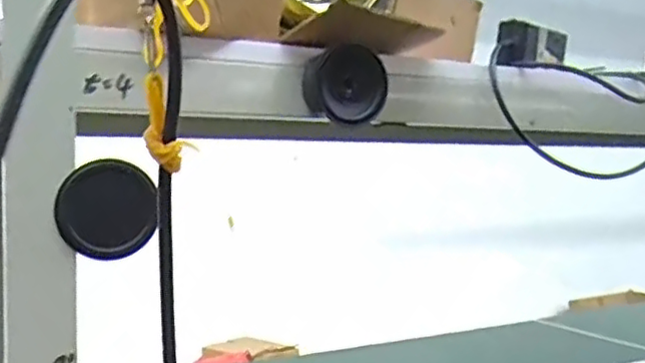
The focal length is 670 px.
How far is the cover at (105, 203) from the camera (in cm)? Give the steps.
Opposite edges: (53, 209), (157, 209)
Real span: about 6.4 cm
Span in the image = 157 - 53 = 104 px
Distance = focal length * real span / span in the image = 670 * 6.4 / 104 = 41.2 cm
